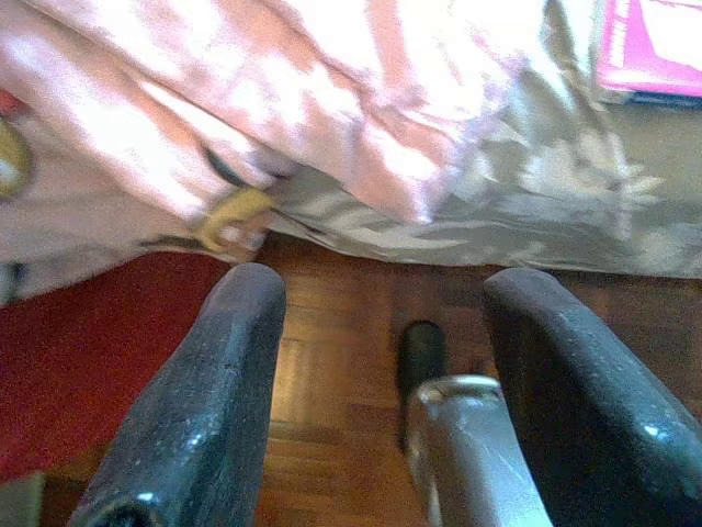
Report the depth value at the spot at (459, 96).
24 cm
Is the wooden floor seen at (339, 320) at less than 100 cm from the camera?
yes
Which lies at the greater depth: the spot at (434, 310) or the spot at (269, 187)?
the spot at (434, 310)
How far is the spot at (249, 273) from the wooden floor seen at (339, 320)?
58 cm
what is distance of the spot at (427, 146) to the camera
25 cm
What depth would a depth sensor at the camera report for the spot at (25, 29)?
21 cm
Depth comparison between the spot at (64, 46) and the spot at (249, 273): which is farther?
the spot at (64, 46)
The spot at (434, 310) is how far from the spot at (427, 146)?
44 cm
